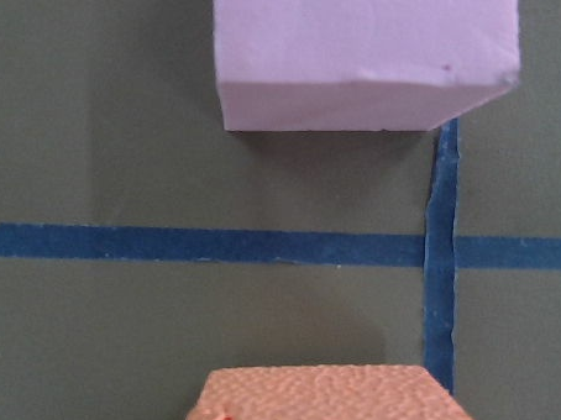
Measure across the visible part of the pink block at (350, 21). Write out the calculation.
True size ≈ 6.2 cm
Edge pixels: (214, 21), (518, 21)
Apparent size = 518 - 214 = 304 px
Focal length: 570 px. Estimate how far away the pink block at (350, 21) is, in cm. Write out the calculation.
Distance from the camera = focal length * true size / apparent size = 570 * 6.2 / 304 = 11.6 cm
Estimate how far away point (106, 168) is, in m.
0.170
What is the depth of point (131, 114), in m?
0.171
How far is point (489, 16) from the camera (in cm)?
11.8
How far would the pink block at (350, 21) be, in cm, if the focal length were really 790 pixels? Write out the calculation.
Distance from the camera = focal length * true size / apparent size = 790 * 6.2 / 304 = 16.1 cm
